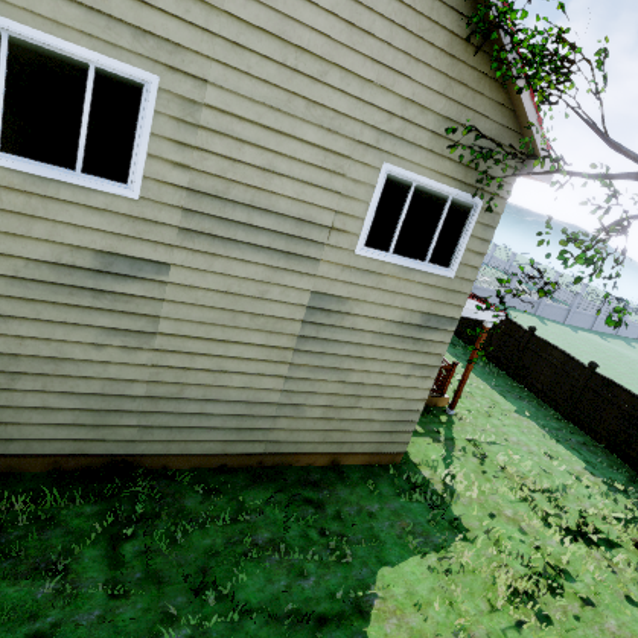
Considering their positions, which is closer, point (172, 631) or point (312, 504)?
point (172, 631)

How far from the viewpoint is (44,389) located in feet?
22.4

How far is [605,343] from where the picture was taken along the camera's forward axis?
30.5 metres

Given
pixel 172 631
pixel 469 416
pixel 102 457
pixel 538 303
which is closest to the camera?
pixel 172 631

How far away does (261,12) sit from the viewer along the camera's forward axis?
19.5 ft

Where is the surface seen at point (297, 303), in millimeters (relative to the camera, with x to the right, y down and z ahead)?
(-277, -216, 7554)

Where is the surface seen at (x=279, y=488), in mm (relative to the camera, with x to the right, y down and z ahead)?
(-615, 2836, 8176)

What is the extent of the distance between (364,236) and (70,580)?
18.8ft

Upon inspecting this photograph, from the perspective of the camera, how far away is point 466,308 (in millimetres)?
11405

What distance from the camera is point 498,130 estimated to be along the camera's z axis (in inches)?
296

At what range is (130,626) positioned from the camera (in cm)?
544

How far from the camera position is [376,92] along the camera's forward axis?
6.70m

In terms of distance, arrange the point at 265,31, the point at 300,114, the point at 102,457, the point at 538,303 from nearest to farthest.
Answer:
the point at 265,31 → the point at 300,114 → the point at 102,457 → the point at 538,303

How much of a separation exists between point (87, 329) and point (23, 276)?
925 millimetres

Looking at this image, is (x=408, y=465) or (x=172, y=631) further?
(x=408, y=465)

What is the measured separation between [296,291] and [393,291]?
169 cm

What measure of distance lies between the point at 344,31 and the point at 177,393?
5.41 metres

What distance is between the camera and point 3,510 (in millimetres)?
6529

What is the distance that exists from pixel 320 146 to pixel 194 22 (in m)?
1.95

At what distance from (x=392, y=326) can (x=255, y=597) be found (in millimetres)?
4525

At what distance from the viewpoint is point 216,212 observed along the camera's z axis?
665cm

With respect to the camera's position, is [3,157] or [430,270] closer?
[3,157]

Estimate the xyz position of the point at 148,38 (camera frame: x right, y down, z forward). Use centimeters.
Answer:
(-178, -301, 572)
